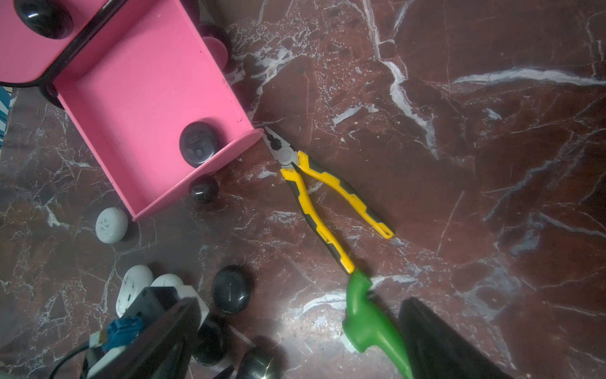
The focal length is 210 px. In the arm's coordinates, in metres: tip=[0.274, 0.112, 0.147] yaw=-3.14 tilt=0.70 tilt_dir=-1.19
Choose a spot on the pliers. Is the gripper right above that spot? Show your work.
Pliers: pixel (295, 161)
Spot straight below the gripper: (337, 263)
Gap right in the picture ≈ -0.041 m
Gap up in the picture ≈ 0.101 m
Picture right, in the arm's axes = (cos(yaw), sin(yaw)) = (cos(-3.14), sin(-3.14)) = (-1.000, -0.002)
Picture up, in the arm's axes = (-sin(yaw), cos(yaw)) = (0.002, -1.000)
Move = gap right × picture right + gap up × picture up = -0.041 × (-1.000, -0.002) + 0.101 × (0.002, -1.000) = (0.041, -0.101) m
Target = tip + move = (0.274, 0.112) + (0.041, -0.101) = (0.315, 0.011) m
Distance to move = √(0.041² + (-0.101)²) = 0.109 m
Lined up (within 0.02 m)? 0.109 ≥ 0.02, so no
